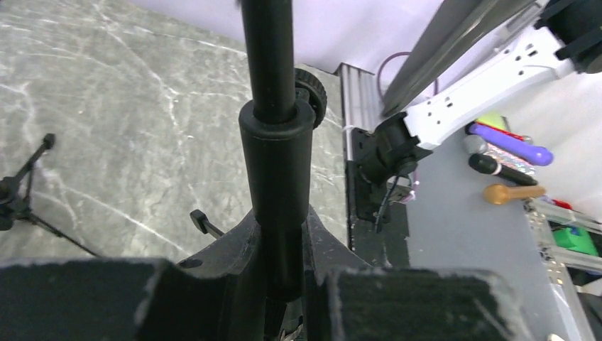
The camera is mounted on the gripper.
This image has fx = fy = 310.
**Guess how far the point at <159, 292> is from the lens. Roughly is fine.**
About 3 cm

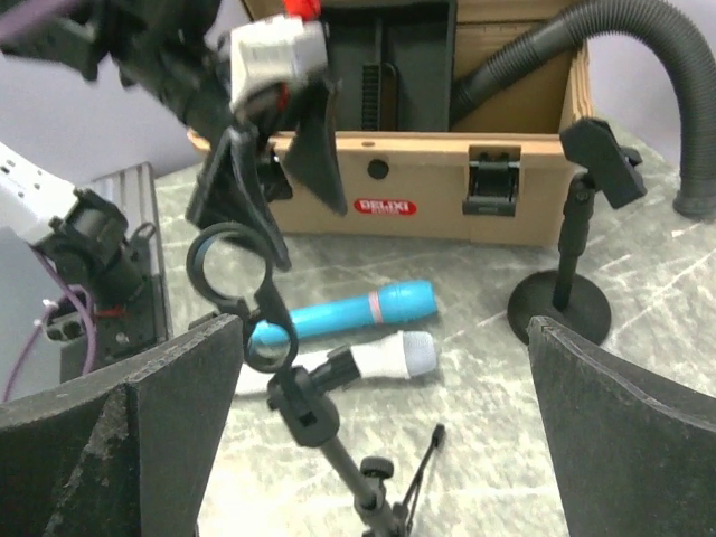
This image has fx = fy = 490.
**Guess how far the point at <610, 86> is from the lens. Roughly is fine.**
About 71 cm

